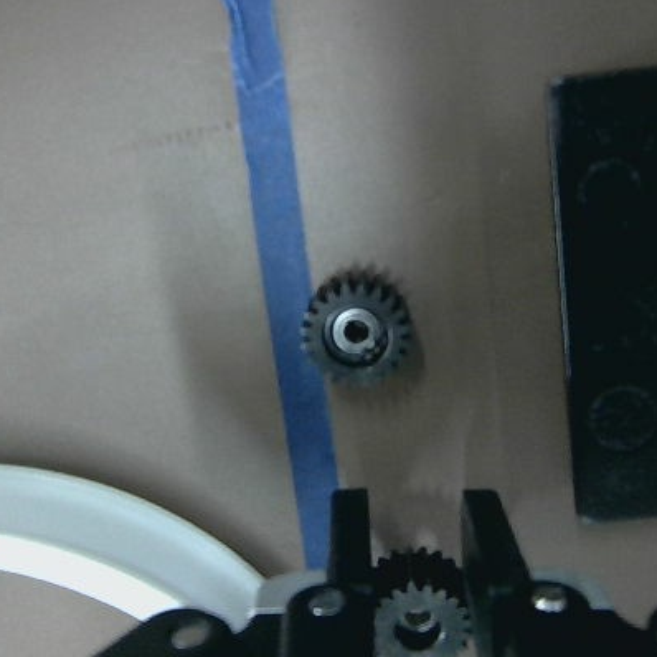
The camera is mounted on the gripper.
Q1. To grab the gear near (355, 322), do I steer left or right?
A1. Left.

